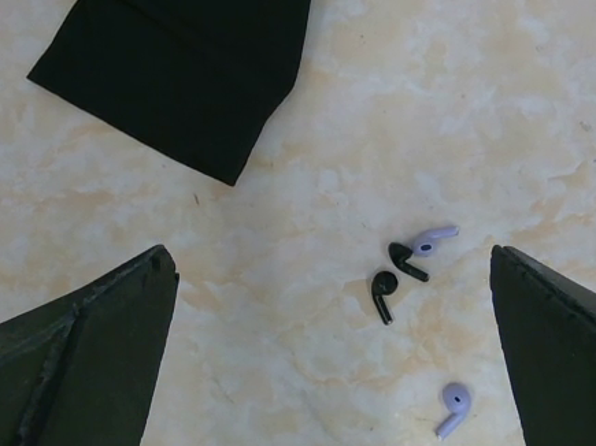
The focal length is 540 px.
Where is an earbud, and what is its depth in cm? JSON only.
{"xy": [455, 396], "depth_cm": 32.1}
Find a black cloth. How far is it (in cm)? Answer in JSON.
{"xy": [178, 41], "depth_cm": 36.7}
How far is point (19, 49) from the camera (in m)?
0.398
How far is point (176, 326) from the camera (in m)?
0.346
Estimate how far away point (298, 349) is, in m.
0.337
